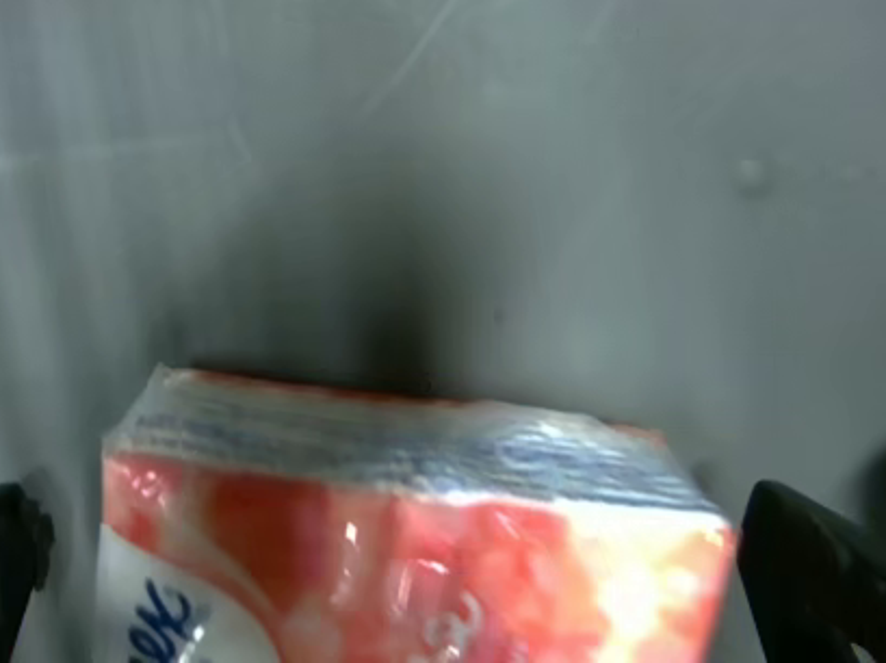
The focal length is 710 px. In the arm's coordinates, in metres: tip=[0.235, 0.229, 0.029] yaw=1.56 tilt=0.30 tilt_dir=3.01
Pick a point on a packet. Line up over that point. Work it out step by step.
Packet: pixel (343, 525)
Going straight down, the gripper lands at: (384, 522)
Gap right in the picture ~ -0.006 m
Gap up in the picture ~ 0.004 m
Picture right, in the arm's axes = (cos(yaw), sin(yaw)) = (cos(1.56), sin(1.56)) = (0.011, 1.000)
Picture up, in the arm's axes = (-sin(yaw), cos(yaw)) = (-1.000, 0.011)
Move = gap right * picture right + gap up * picture up = -0.006 * (0.011, 1.000) + 0.004 * (-1.000, 0.011) = (-0.004, -0.006) m
Goal = tip + move = (0.235, 0.229) + (-0.004, -0.006) = (0.231, 0.223) m
Length of the move = sqrt((-0.004)**2 + (-0.006)**2) = 0.007 m
Lined up before moving (within 0.02 m)? 0.007 < 0.02, so yes
